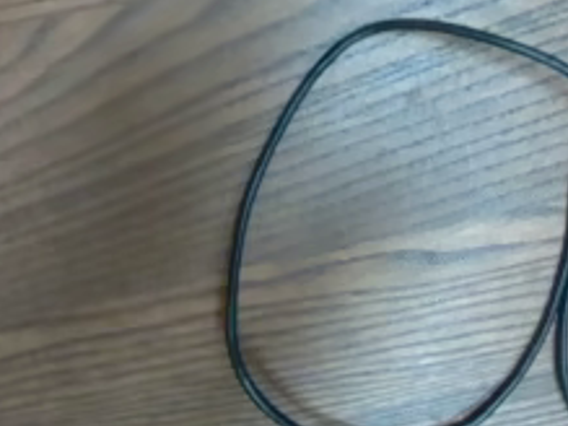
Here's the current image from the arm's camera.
The picture puts the point at 107,406 at a depth of 37.7 cm.
The point at 29,414 lies at roughly 37.9 cm from the camera.
By my estimate, the point at 177,281 is 36.9 cm from the camera.
The point at 561,375 is at a depth of 36.7 cm.
The camera sees the point at 421,313 at a depth of 36.8 cm.
